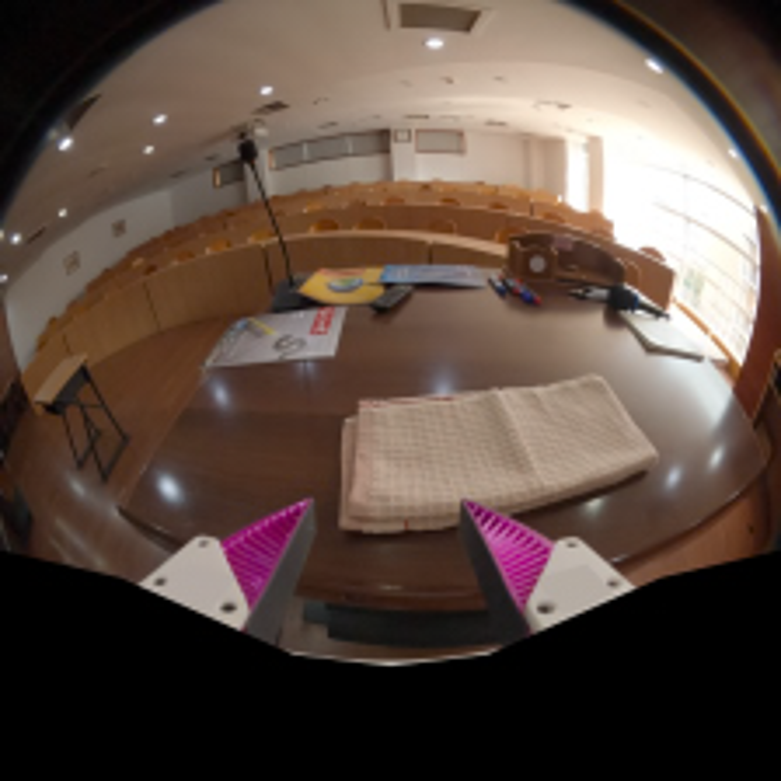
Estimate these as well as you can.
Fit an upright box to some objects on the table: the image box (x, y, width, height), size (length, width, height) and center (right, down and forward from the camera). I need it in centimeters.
- beige folded towel: [338, 377, 321, 156], [38.0, 17.4, 3.3], [13.7, 5.8, 32.0] cm

